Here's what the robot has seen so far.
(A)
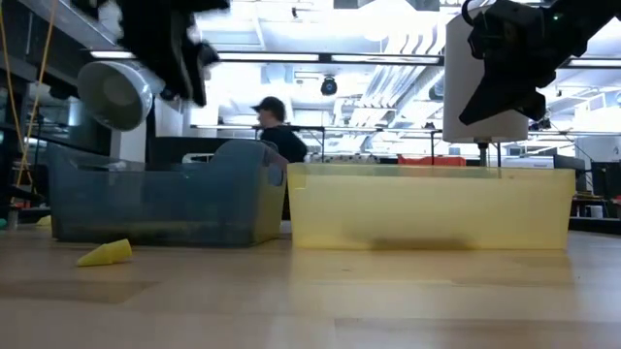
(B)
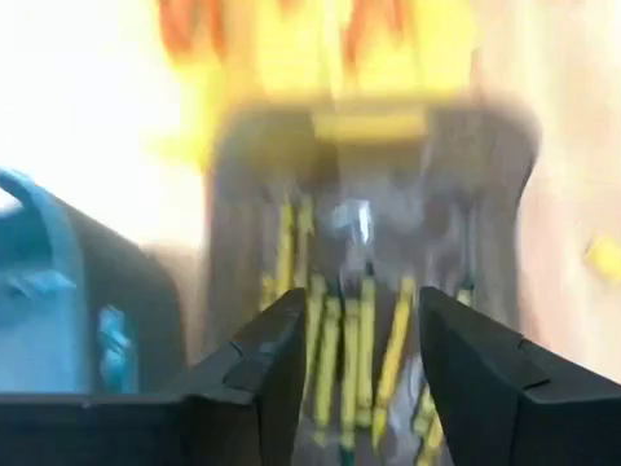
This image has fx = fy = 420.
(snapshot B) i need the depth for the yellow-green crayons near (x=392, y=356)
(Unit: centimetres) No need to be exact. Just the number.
23
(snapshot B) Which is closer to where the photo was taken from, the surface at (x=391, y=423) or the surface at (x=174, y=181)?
surface at (x=391, y=423)
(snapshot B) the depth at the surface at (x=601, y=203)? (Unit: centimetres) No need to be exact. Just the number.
23
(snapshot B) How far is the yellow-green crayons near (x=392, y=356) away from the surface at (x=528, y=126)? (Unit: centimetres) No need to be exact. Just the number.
16
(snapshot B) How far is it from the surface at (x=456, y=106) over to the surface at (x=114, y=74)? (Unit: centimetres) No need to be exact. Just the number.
22
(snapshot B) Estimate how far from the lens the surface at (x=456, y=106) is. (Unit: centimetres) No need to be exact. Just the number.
25
